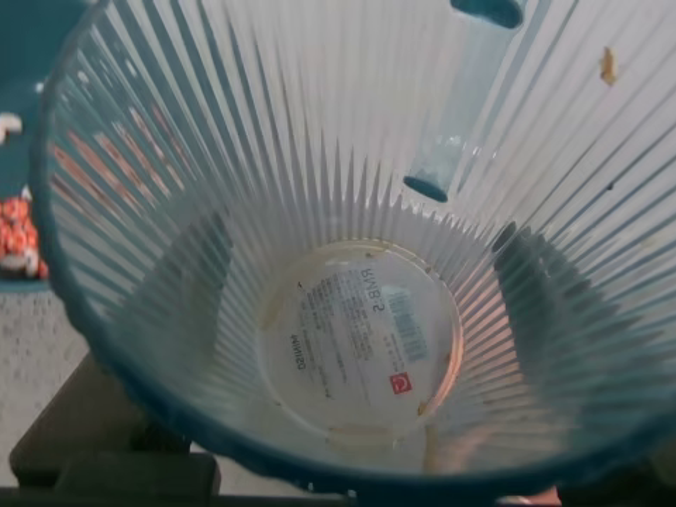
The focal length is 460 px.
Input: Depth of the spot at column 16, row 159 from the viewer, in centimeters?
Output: The camera is 32.9 centimeters from the spot at column 16, row 159.
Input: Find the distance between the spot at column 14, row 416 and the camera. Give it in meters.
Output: That's 0.273 meters.
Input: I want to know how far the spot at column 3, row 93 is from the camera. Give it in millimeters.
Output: Depth: 327 millimeters.
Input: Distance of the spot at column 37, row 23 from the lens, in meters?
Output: It's roughly 0.314 meters from the lens.
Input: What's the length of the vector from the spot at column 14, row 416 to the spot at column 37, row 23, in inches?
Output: My estimate is 10.5 inches.
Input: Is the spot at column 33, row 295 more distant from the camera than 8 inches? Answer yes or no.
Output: Yes.
